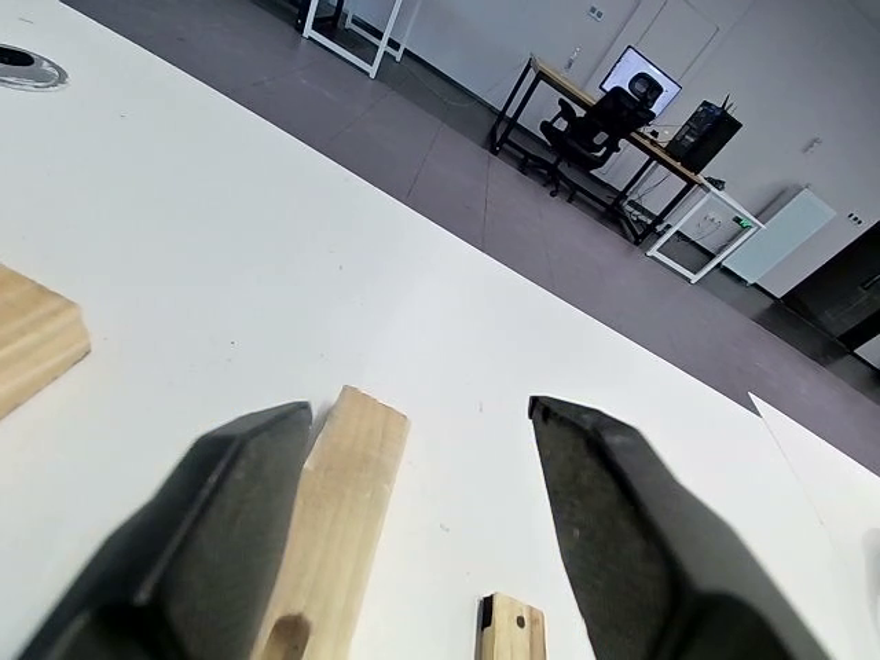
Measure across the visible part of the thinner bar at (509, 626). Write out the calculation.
Actual size ≈ 2.5 cm
Opposite edges: (477, 626), (545, 626)
Size in the image = 545 - 477 = 68 px
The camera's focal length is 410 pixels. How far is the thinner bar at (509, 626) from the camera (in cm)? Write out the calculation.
Distance = focal length * actual size / size in the image = 410 * 2.5 / 68 = 15.1 cm
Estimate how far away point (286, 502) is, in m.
0.087
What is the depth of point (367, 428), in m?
0.172
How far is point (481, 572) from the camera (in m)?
0.176
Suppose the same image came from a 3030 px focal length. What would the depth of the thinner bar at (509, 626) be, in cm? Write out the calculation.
Distance = focal length * actual size / size in the image = 3030 * 2.5 / 68 = 111.4 cm
